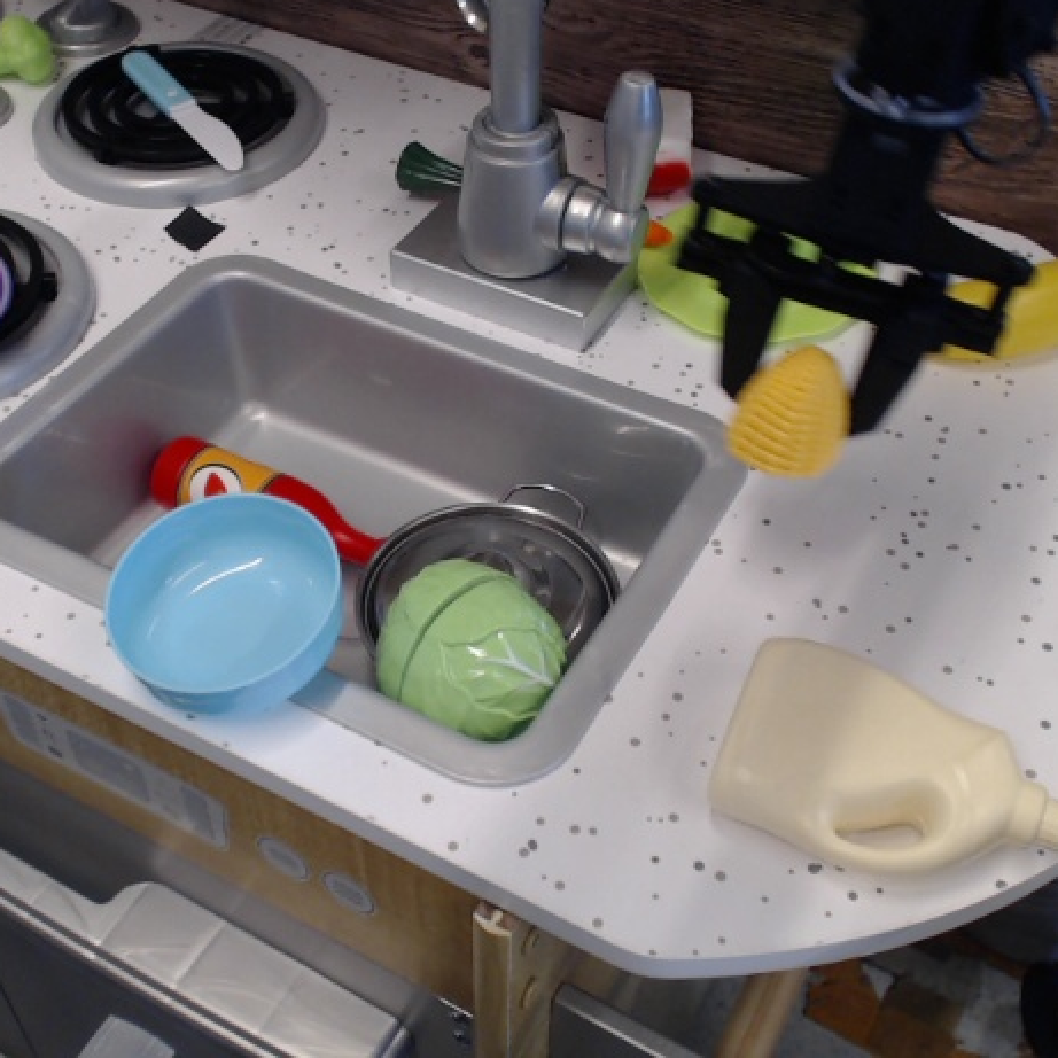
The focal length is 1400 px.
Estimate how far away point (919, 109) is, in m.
0.365
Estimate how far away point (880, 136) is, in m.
0.378
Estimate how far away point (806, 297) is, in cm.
42.2
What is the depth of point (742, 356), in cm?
43.2
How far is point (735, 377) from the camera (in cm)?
43.8
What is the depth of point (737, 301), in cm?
41.9
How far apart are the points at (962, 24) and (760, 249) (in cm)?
8.8
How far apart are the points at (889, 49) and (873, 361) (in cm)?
9.4
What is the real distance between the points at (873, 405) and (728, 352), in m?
0.047
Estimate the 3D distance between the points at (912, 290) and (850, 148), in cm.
5.4
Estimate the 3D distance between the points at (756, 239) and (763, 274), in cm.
1.1
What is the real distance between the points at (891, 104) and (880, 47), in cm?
1.6
